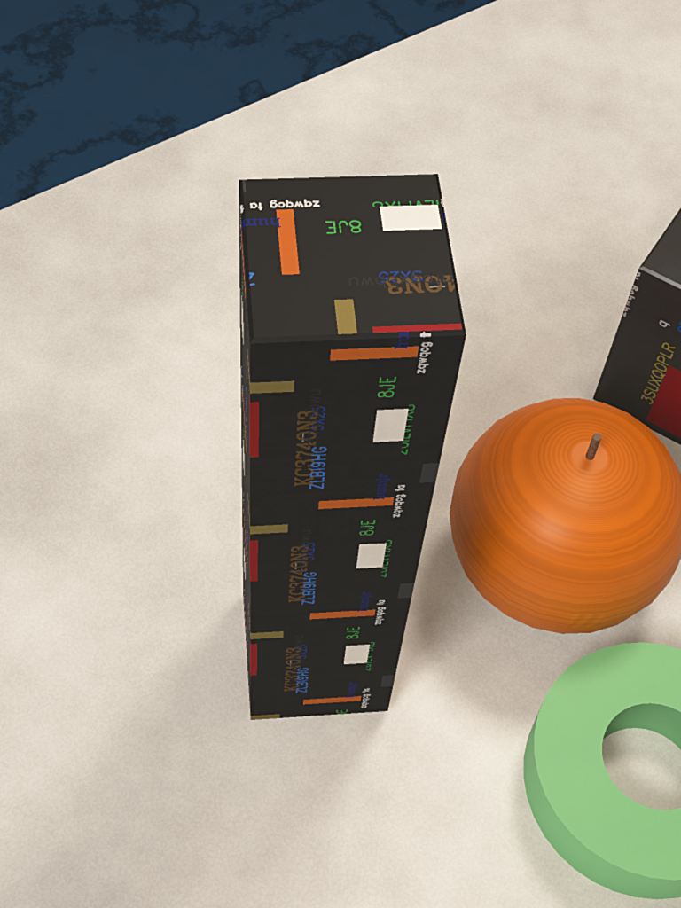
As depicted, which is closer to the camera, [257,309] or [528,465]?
[257,309]

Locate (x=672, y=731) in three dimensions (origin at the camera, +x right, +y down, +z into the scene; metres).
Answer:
(0.100, 0.083, 0.420)

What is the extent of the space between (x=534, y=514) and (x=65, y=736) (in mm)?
153

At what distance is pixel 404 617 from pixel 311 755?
0.070 m

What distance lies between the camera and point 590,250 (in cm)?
53.1

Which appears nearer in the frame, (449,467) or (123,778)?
(123,778)

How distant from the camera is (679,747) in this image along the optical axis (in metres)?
0.422

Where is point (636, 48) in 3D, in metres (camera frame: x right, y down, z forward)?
(0.126, -0.172, 0.595)

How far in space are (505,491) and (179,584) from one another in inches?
4.41

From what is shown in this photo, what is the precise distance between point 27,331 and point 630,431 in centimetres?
21.7

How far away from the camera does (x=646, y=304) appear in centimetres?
44.3

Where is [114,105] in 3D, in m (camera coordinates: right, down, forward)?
(-0.275, -0.425, 1.704)

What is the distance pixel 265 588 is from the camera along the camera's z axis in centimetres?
34.9

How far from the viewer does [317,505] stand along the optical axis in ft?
1.043

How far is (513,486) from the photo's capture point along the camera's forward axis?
1.311 ft

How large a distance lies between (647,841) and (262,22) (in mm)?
1571

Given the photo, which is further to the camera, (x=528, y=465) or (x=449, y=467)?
(x=449, y=467)

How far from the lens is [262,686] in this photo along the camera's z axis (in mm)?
400

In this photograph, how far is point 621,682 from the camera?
413 mm

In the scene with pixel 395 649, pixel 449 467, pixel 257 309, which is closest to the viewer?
pixel 257 309

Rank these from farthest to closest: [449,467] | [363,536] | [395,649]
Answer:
[449,467] > [395,649] > [363,536]

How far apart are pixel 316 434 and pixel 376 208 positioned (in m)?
0.048

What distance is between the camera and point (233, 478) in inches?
18.38
